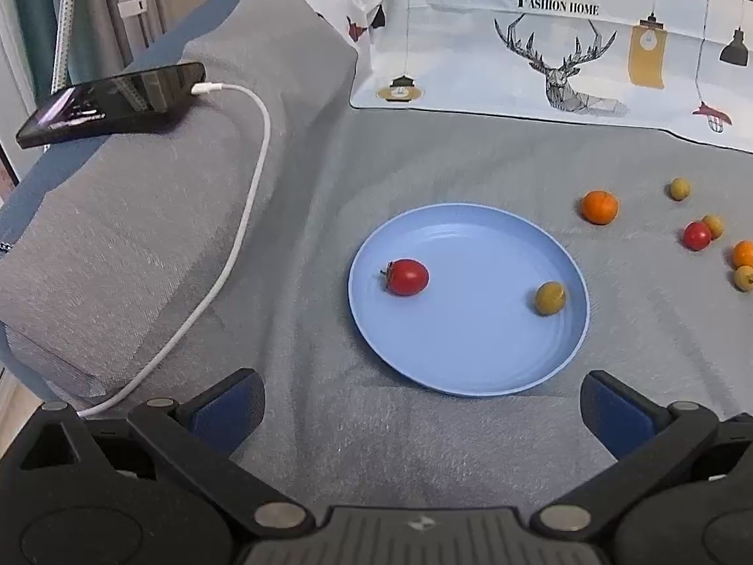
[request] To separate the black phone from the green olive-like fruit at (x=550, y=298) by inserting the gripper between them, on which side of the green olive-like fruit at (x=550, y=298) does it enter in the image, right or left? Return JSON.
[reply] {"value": "left"}
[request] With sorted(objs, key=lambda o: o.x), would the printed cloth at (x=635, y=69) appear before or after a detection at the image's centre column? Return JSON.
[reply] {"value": "after"}
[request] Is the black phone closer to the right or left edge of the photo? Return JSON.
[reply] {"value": "left"}
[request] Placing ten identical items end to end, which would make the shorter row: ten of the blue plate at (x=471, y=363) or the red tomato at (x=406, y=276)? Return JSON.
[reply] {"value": "the red tomato"}
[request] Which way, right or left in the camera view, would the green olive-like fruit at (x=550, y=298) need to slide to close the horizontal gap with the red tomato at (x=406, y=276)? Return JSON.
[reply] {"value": "left"}
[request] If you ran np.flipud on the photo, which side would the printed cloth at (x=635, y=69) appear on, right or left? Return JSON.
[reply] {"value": "right"}
